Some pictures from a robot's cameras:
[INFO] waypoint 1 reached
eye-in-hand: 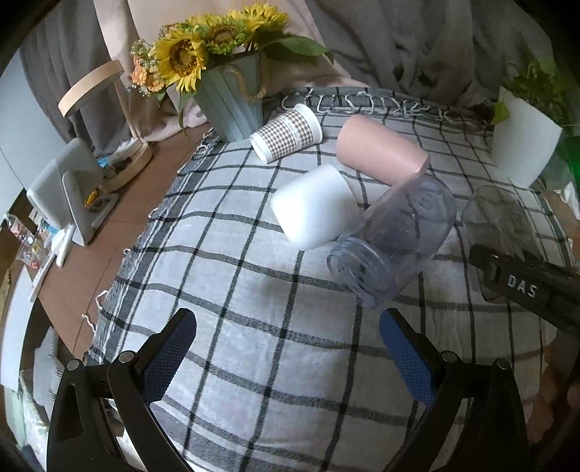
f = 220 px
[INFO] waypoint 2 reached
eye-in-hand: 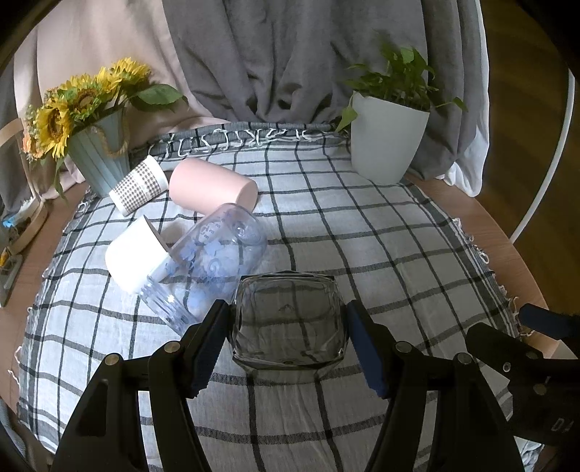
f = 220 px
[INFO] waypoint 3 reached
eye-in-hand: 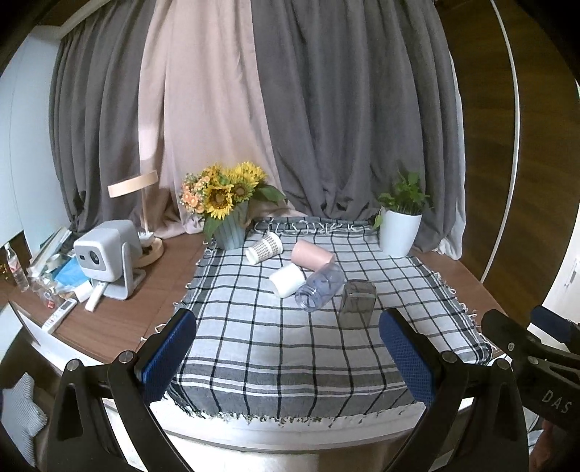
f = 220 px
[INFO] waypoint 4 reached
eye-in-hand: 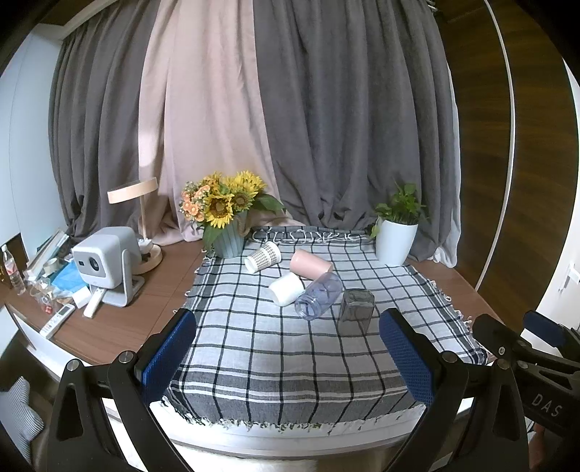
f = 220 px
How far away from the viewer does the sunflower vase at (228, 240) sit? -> 69.3 cm
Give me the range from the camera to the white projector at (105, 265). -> 40.0 cm
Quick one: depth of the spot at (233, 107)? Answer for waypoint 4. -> 62.1 cm
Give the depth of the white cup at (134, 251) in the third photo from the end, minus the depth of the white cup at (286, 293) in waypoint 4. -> -32.5 cm
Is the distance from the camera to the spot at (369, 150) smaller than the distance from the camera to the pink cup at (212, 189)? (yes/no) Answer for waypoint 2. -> no
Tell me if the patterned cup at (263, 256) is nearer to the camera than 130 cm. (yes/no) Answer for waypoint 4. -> yes
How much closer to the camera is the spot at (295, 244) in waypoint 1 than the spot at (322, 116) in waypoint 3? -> 41.8 cm
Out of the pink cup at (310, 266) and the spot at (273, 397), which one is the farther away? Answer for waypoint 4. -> the pink cup at (310, 266)
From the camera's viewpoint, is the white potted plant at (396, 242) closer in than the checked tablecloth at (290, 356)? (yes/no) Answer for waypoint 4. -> no
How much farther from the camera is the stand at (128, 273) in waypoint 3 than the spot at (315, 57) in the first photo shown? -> 15.2 cm
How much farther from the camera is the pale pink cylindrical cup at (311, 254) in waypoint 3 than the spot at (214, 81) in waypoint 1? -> 32.3 cm
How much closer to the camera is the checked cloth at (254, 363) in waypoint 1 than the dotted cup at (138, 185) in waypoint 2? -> 11.7 cm
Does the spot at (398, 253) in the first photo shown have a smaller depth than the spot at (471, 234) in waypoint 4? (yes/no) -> yes
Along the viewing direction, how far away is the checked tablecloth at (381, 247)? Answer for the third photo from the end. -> 26.4 cm
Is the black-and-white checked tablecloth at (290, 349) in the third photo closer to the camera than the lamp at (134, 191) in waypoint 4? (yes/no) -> yes
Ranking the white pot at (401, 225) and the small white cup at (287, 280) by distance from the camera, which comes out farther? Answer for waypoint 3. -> the white pot
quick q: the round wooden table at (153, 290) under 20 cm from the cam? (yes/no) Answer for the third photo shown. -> no
